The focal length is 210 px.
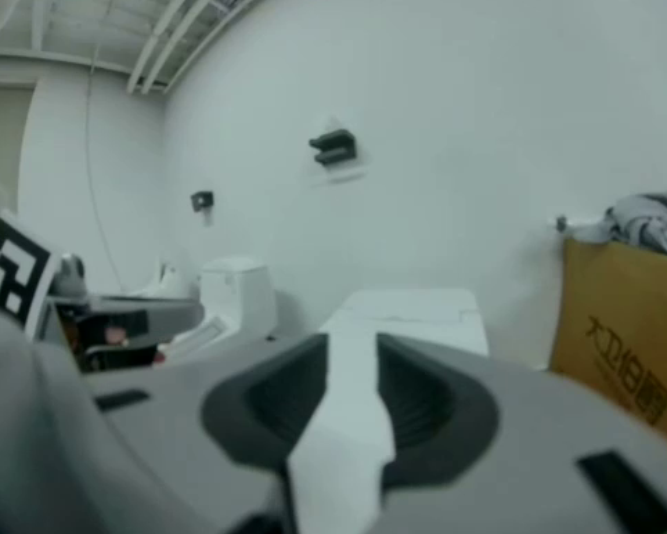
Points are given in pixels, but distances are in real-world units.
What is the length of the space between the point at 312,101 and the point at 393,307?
955 mm

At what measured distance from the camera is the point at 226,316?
892mm

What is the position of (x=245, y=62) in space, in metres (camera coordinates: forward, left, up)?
(0.935, 0.626, 1.329)

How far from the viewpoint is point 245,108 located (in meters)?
1.008

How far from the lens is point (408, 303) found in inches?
23.68

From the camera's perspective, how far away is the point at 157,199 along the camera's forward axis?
6.857 feet

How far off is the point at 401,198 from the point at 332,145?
14.74 inches

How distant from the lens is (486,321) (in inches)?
26.30

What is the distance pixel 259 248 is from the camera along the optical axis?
1.183 meters

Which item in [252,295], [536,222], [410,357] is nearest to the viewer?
[410,357]

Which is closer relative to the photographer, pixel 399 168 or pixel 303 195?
pixel 399 168

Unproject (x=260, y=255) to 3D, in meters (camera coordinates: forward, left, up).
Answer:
(1.192, 0.427, 0.063)

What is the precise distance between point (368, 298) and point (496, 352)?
567 mm

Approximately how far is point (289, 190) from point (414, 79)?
74.3 cm

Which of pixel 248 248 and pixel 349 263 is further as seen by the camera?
pixel 248 248

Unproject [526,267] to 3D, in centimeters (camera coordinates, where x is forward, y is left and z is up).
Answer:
(55.1, -65.6, -2.8)

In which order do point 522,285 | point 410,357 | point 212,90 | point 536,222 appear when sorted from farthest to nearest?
point 212,90, point 522,285, point 536,222, point 410,357

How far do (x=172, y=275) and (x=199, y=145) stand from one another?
3.442ft

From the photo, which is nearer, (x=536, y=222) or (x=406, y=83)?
(x=536, y=222)

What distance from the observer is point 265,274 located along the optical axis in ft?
3.078

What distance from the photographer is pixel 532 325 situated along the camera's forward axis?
1.900 feet

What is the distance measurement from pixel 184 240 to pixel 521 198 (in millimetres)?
2395

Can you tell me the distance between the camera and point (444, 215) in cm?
65.4
